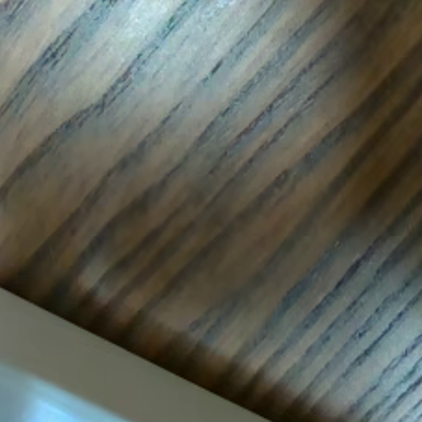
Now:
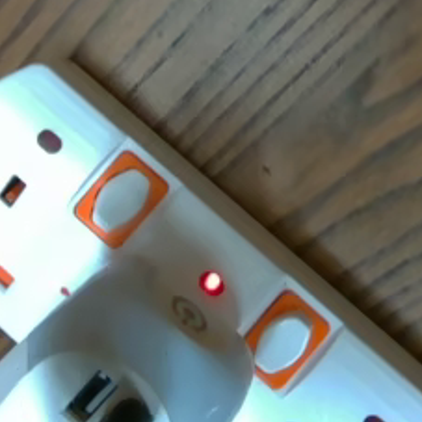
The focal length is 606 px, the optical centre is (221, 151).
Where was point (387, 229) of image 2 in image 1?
[76, 181]
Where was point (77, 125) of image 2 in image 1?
out of view
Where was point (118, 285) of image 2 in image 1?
out of view
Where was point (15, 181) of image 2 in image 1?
out of view
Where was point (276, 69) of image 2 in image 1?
out of view
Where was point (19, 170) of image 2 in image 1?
out of view
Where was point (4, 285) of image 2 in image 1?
out of view
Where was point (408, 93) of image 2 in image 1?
out of view
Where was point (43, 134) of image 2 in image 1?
out of view
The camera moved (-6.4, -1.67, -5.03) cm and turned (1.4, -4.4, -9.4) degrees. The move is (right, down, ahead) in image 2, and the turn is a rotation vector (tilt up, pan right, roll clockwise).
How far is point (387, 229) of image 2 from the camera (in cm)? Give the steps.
Match in image 1: (76, 181)
Lens distortion: small
Corrected for the turn = (76, 181) rotated by (-1.4, 4.4, 9.4) degrees = (120, 175)
Disparity in x = 120 − 387 = -267 px
Pixels from centre = 120 − 221 = -101 px
Depth = (focal length × move right − pixels from centre × move ahead) / disparity = (606 × (-6.4) − (-101) × (-5.03)) / (-267) = (-3878.4 − 508.03) / (-267) = -4386.43 / (-267) = 16.4 cm
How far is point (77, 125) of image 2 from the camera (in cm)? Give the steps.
Match in image 1: out of view, so can't triangulate
Depth by eye ≈ 15.4 cm
